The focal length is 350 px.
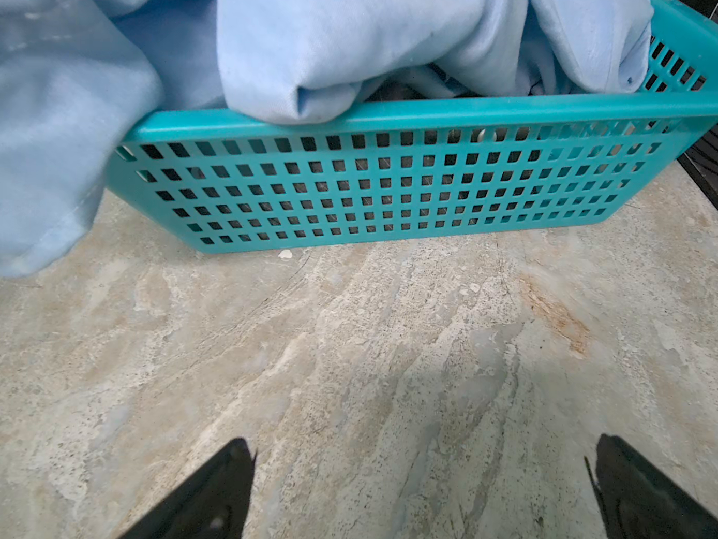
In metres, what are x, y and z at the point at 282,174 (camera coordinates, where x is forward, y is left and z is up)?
(0.169, 0.033, 0.042)

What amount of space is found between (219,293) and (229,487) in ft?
0.488

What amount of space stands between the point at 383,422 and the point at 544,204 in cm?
15.2

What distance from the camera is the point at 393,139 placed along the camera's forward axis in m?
0.148

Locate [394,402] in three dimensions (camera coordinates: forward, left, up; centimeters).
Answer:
(17.5, -1.9, -6.1)

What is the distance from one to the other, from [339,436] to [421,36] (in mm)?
163

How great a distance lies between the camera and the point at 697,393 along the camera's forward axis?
0.506ft

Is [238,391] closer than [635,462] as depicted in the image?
No

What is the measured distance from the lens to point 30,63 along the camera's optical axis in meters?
0.118

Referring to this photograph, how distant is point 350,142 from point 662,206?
0.248 meters

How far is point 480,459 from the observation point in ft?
0.507

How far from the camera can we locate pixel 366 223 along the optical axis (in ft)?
0.697

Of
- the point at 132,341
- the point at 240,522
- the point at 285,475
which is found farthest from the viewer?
the point at 132,341

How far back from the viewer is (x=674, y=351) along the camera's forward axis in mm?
168

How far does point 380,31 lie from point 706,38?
19.2 cm

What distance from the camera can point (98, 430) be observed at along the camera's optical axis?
0.189 meters

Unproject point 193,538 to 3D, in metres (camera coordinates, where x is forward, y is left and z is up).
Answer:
(0.079, 0.032, -0.050)

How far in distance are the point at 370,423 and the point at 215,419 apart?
7.4 centimetres

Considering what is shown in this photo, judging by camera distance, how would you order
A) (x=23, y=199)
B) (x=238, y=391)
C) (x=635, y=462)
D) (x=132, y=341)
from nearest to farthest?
(x=635, y=462), (x=23, y=199), (x=238, y=391), (x=132, y=341)

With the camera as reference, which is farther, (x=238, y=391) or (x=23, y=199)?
(x=238, y=391)

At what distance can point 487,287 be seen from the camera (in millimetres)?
206

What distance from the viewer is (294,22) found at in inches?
4.29

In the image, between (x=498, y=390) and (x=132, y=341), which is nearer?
(x=498, y=390)
